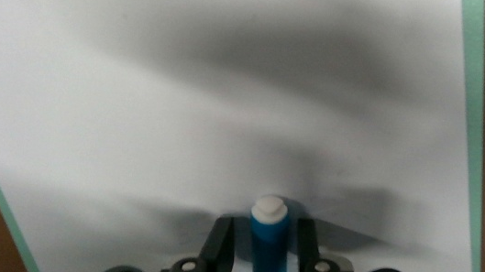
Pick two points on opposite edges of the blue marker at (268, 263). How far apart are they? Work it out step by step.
Actual span ≈ 1.5 cm
Edges: (252, 263), (287, 263)
Span in pixels = 287 - 252 = 35 px
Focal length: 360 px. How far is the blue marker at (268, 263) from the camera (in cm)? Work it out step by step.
Depth = focal length × actual span / span in pixels = 360 × 1.5 / 35 = 15.4 cm
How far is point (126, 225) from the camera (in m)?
0.166
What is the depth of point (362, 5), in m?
0.129
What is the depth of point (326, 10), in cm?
13.0
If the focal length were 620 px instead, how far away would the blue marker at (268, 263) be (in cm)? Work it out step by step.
Depth = focal length × actual span / span in pixels = 620 × 1.5 / 35 = 26.6 cm
